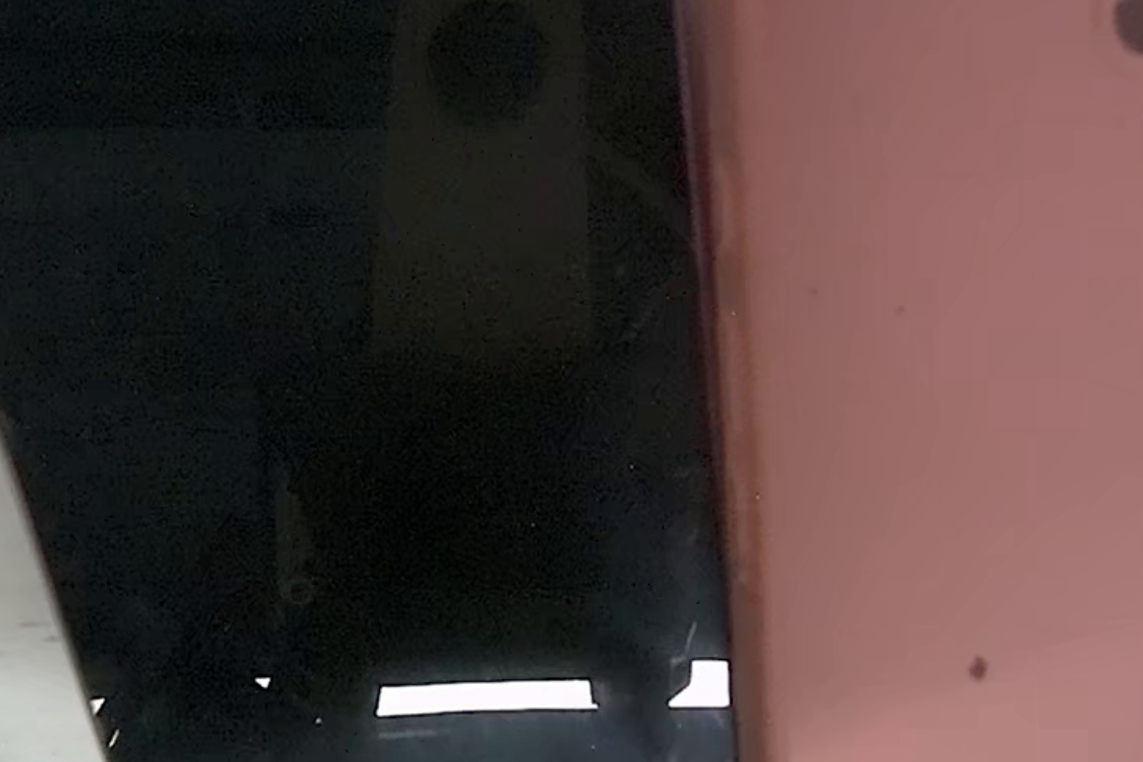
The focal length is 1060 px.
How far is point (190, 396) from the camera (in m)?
0.11
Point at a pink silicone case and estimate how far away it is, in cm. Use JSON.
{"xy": [1085, 370], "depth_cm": 11.4}
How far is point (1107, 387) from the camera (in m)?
0.12
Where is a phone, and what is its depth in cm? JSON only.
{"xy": [281, 57], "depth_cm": 9.9}
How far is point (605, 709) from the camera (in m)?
0.12
